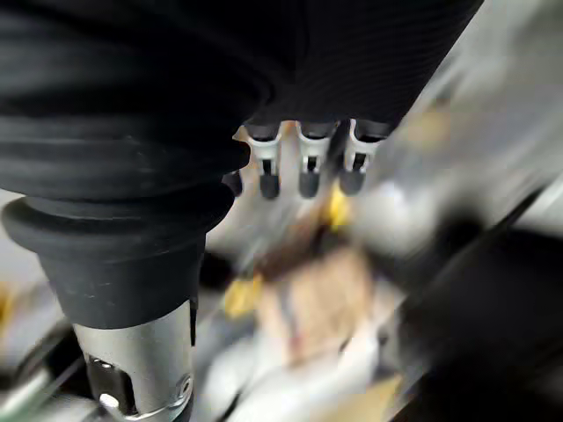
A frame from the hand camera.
i need the depth for the spot at pixel (181, 327)
(a) 61 mm
(b) 87 mm
Answer: (b)
Between the spot at pixel (307, 84) and the spot at pixel (52, 19), what's closest to the camera?
(a) the spot at pixel (52, 19)
(b) the spot at pixel (307, 84)
Answer: (a)
Tell me how far into the scene the spot at pixel (397, 72) sits, measured from the camera.
(a) 70 mm
(b) 41 mm
(c) 23 mm
(d) 122 mm
Answer: (a)
what is distance of the spot at pixel (152, 388) to the camera
(a) 83 mm
(b) 54 mm
Answer: (a)
what is distance of the spot at pixel (163, 243) to the camera
(a) 63 mm
(b) 19 mm
(c) 42 mm
(d) 29 mm
Answer: (a)
